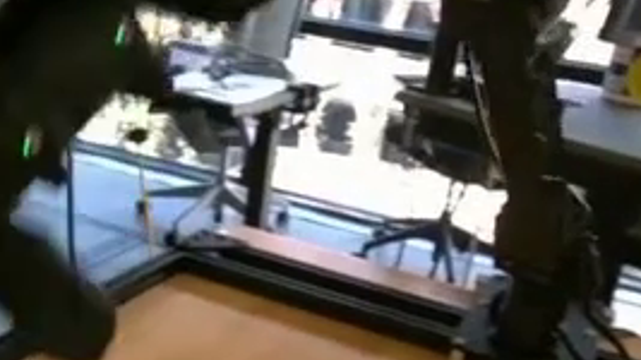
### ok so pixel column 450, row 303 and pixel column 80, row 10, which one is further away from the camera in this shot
Pixel column 450, row 303

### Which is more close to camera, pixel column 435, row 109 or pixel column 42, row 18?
Pixel column 42, row 18

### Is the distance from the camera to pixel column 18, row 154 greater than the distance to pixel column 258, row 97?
Nope

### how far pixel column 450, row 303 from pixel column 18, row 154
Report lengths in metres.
0.612m

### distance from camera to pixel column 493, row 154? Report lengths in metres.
0.633m

